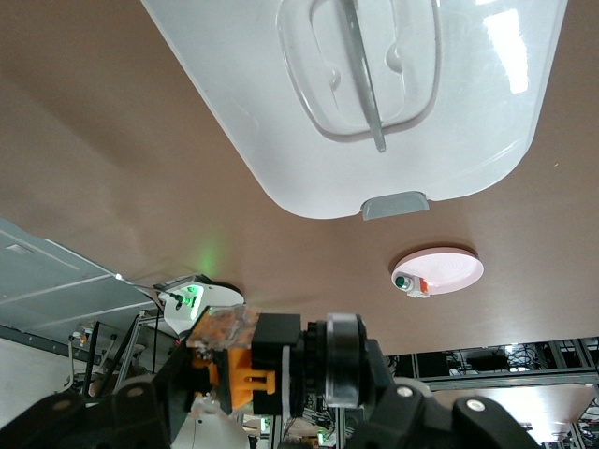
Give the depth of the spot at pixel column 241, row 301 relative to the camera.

901 millimetres

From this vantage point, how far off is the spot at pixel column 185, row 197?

599 millimetres

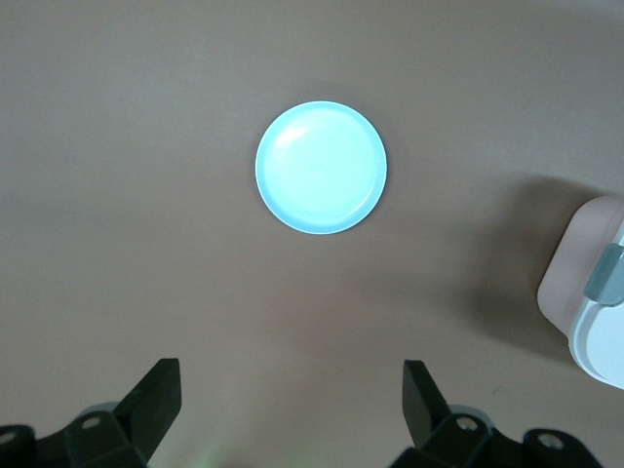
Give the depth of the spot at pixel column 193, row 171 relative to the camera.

564 millimetres

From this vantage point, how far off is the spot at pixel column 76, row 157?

571 millimetres

